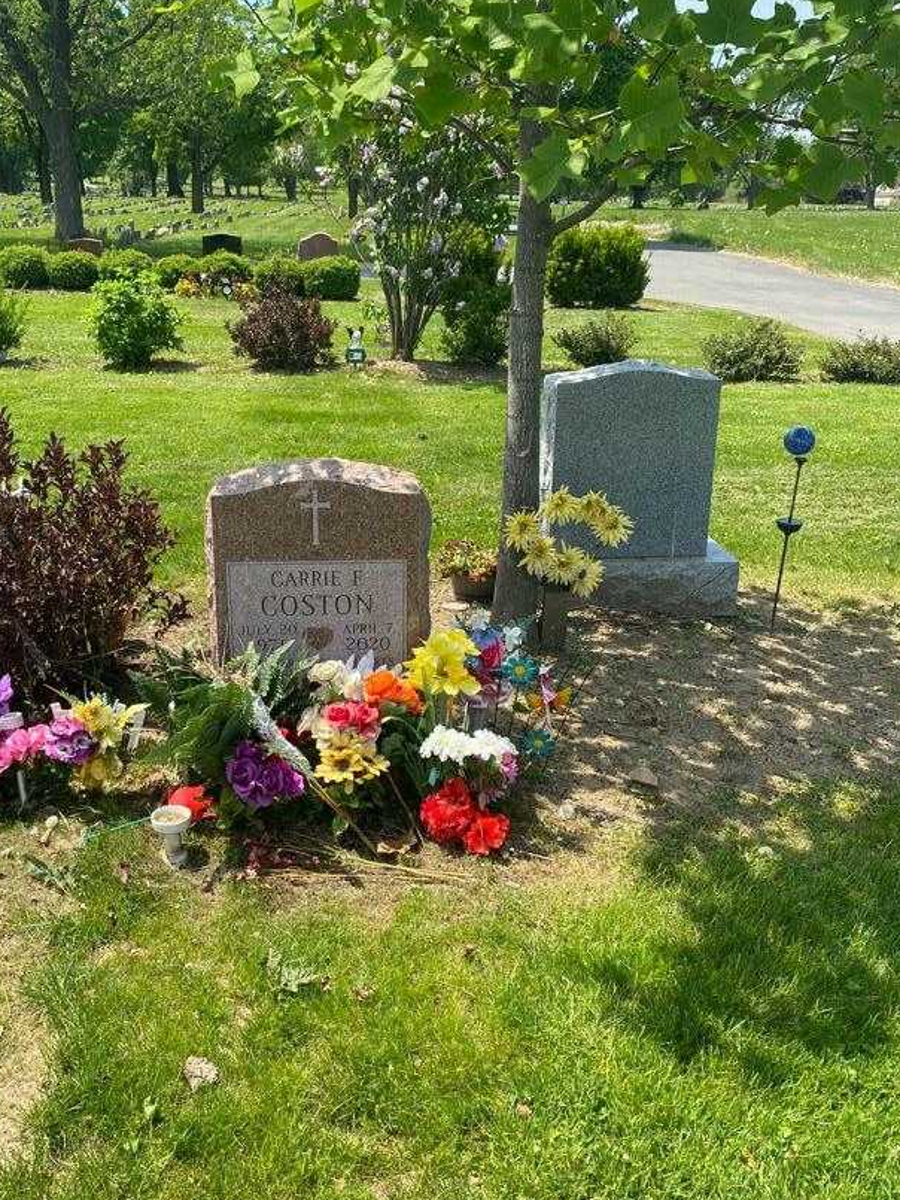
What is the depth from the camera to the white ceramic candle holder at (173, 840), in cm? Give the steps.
Edge pixels: (171, 804), (171, 868)
Physical size across the line of sight ≈ 23.5 cm
Size in pixels = 868 - 804 = 64 px
Focal length ≈ 1070 px
Depth = focal length · physical size / size in pixels = 1070 · 23.5 / 64 = 392.9 cm
